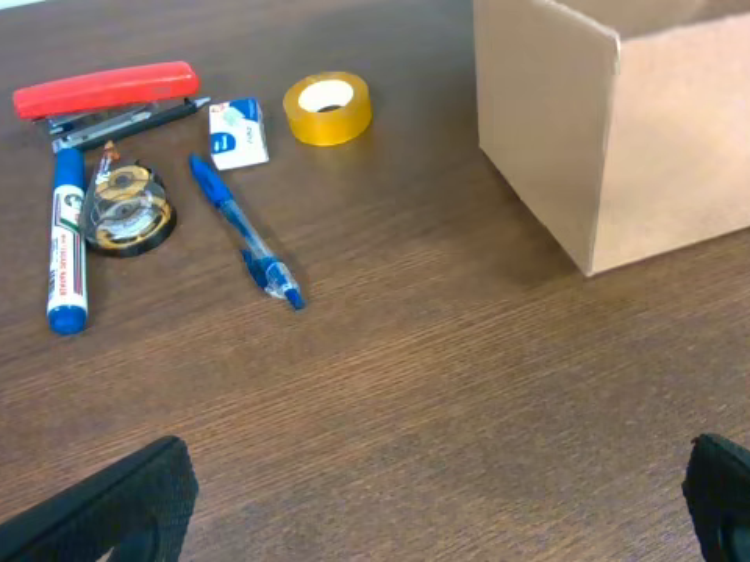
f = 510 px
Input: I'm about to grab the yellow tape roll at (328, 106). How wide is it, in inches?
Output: Around 2.0 inches.
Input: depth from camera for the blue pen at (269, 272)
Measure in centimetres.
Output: Around 25.4 centimetres.
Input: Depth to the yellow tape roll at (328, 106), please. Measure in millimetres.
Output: Around 320 millimetres.
